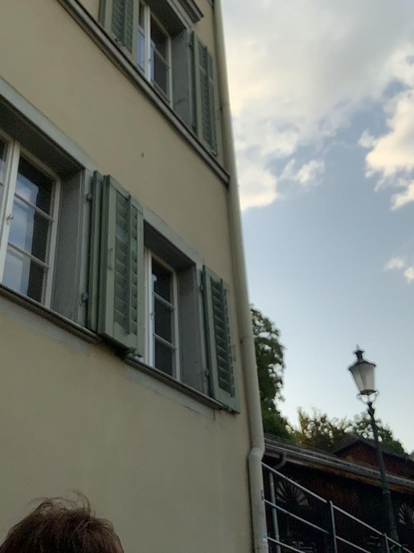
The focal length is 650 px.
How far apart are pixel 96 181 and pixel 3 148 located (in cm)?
65

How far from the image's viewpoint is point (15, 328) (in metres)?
3.36

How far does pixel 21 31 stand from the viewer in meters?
4.17

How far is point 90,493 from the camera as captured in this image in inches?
140

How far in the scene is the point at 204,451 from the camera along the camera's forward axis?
16.0 feet

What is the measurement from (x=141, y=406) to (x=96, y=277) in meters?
0.90

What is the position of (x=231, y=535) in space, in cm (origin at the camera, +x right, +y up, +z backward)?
(18, -197, -510)

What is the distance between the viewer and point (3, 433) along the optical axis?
10.2 ft

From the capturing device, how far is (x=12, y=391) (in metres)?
3.23

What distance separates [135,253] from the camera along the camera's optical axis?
15.0 feet

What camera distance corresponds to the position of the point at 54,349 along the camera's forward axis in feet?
11.8

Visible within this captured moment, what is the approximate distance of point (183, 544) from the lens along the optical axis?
4274 mm

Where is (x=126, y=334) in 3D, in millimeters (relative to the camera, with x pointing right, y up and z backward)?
(-524, -373, -4229)

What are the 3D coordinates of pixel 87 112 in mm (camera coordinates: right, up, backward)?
(-876, 1200, -4655)

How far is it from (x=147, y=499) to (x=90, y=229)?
1721mm
